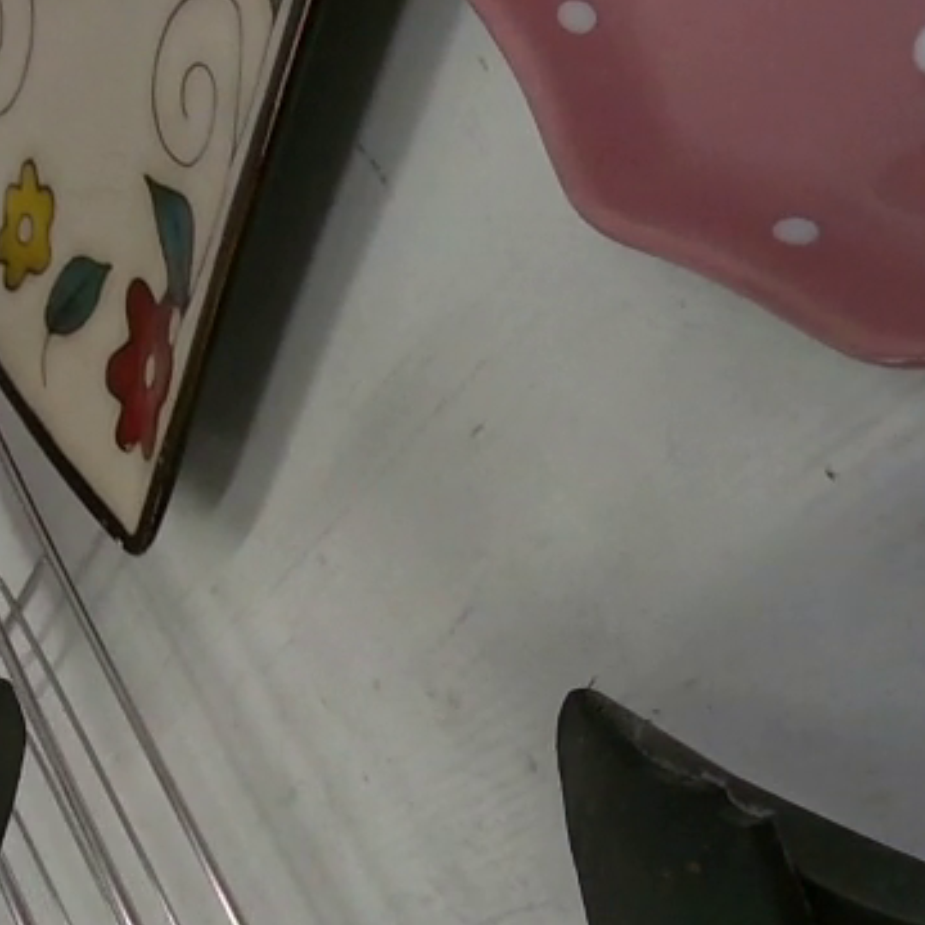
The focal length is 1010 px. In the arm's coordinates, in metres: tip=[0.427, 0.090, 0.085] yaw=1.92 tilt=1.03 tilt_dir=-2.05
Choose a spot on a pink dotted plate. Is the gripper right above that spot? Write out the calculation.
Pink dotted plate: at (900, 155)
Spot straight below the gripper: (570, 638)
Error right in the image: about 0.054 m
Error up in the image: about 0.078 m
Image right, in the arm's axes = (cos(yaw), sin(yaw)) = (cos(1.92), sin(1.92)) = (-0.342, 0.940)
Image up, in the arm's axes = (-sin(yaw), cos(yaw)) = (-0.940, -0.342)
Move = error right * image right + error up * image up = 0.054 * (-0.342, 0.940) + 0.078 * (-0.940, -0.342) = (-0.092, 0.024) m
New position = tip + move = (0.427, 0.090) + (-0.092, 0.024) = (0.335, 0.114) m
Length of the move = sqrt((-0.092)^2 + 0.024^2) = 0.095 m
Lined up (within 0.02 m)? 0.095 >= 0.02, so no
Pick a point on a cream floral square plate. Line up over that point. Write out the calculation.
Cream floral square plate: at (78, 122)
Spot straight below the gripper: (570, 638)
Error right in the image: about -0.140 m
Error up in the image: about 0.115 m
Image right, in the arm's axes = (cos(yaw), sin(yaw)) = (cos(1.92), sin(1.92)) = (-0.342, 0.940)
Image up, in the arm's axes = (-sin(yaw), cos(yaw)) = (-0.940, -0.342)
Move = error right * image right + error up * image up = -0.140 * (-0.342, 0.940) + 0.115 * (-0.940, -0.342) = (-0.060, -0.171) m
New position = tip + move = (0.427, 0.090) + (-0.060, -0.171) = (0.367, -0.081) m
Length of the move = sqrt((-0.060)^2 + (-0.171)^2) = 0.181 m
Lined up already (within 0.02 m)? 0.181 >= 0.02, so no
